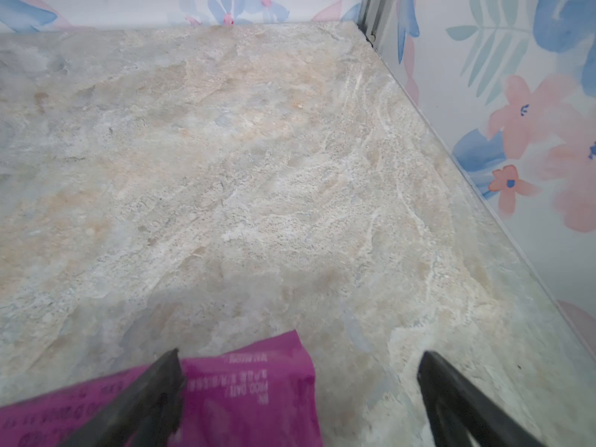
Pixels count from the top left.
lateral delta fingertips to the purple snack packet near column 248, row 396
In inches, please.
left by 0.9 in

